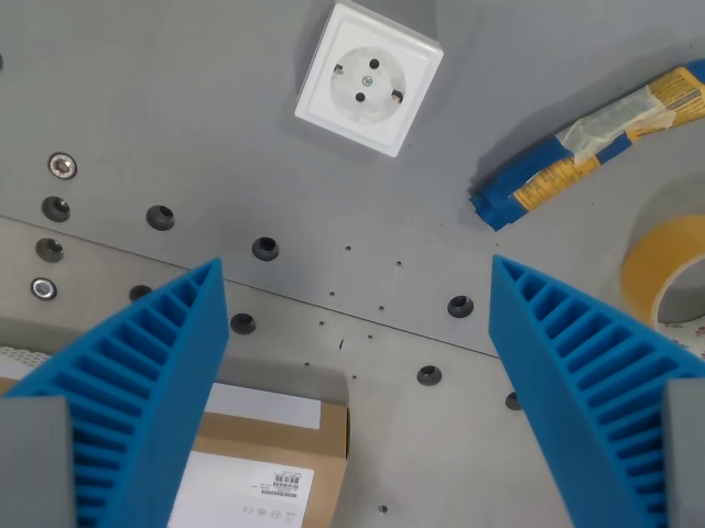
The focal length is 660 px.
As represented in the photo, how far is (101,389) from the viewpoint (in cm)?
10.2

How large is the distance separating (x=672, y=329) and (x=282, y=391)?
0.281 m

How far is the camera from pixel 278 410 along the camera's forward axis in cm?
47.2

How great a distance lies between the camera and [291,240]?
17.47 inches

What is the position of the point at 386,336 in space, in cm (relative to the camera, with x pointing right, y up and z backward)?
(2.1, -4.7, -47.6)

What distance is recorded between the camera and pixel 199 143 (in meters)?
0.415

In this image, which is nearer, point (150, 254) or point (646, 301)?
point (646, 301)

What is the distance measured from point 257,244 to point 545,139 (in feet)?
0.647

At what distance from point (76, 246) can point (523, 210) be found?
292 mm

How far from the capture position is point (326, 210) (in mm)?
435

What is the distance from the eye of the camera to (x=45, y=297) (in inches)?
18.24

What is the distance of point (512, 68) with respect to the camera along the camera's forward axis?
0.396 m

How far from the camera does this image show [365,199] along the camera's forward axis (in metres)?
0.431

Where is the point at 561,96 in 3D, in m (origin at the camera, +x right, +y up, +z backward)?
(0.123, 0.105, -0.404)

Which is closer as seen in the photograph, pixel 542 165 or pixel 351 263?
pixel 542 165

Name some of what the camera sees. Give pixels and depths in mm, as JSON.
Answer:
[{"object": "blue bag", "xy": [589, 143], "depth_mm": 379}, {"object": "grey table", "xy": [364, 253], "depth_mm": 448}, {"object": "brown cardboard box", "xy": [270, 458], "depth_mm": 442}, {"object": "white wall socket", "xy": [369, 79], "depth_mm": 367}]

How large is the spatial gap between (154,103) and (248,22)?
0.248 ft

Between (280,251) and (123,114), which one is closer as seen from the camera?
(123,114)
